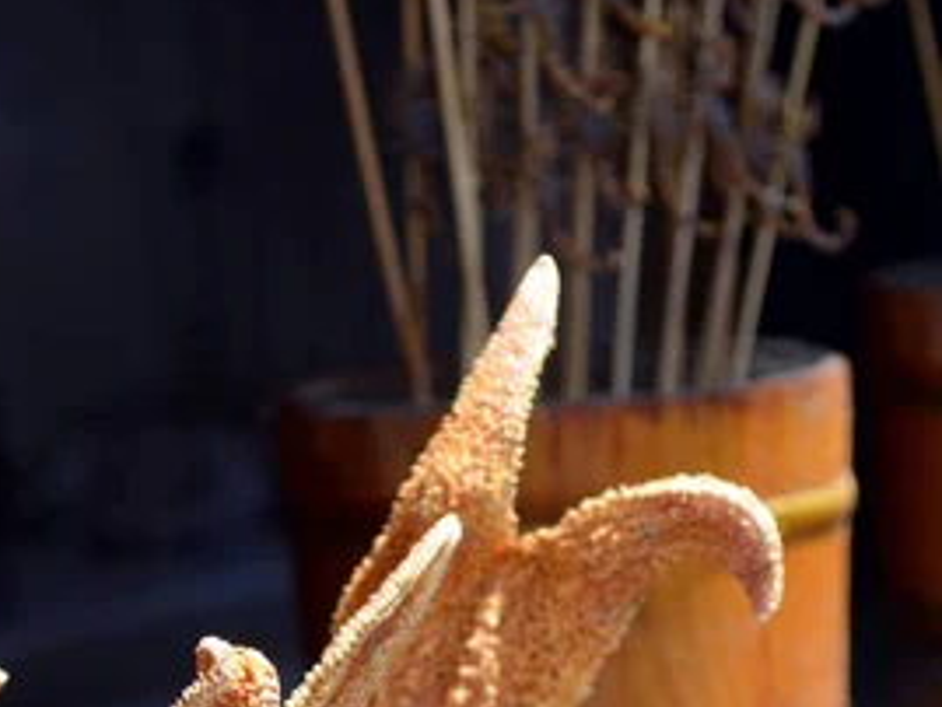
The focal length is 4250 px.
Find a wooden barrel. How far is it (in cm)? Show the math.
Location: (695, 628)
Endpoints: (288, 411), (842, 677)
Span in pixels = √((842 − 288)² + (677 − 411)²) = 615 px
True span ≈ 16.8 cm
Distance = focal length × true span ÷ span in pixels = 4250 × 16.8 ÷ 615 = 116.1 cm
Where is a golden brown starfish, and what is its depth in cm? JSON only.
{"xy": [523, 687], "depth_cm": 79.9}
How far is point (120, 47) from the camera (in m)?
1.422
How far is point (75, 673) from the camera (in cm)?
134.5
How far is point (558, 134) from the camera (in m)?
1.160
